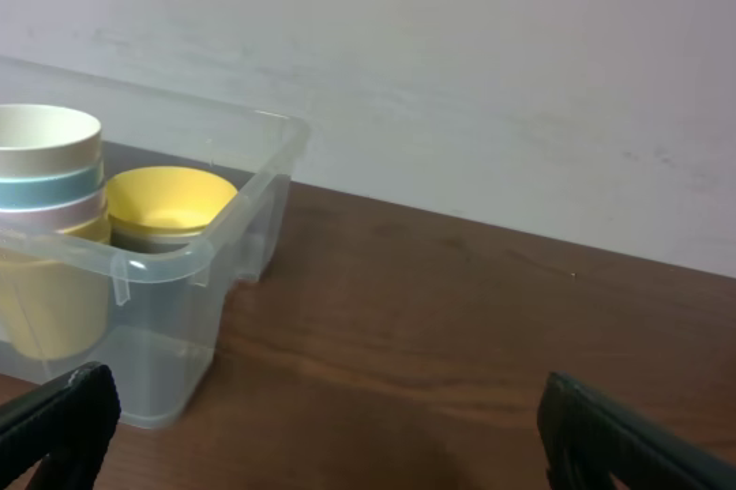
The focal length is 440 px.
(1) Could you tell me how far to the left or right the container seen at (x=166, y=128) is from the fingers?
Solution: 6.1 in to the left
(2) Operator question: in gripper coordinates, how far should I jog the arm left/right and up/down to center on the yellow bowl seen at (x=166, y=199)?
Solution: 5.8 in to the left, 2.5 in down
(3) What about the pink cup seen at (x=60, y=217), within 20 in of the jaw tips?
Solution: yes
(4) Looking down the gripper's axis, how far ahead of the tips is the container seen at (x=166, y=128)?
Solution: 14.6 in
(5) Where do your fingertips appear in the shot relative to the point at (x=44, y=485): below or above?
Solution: above
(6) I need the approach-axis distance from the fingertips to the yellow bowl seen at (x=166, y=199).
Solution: 12.7 in
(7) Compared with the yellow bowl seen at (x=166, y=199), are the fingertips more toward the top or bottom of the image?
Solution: bottom
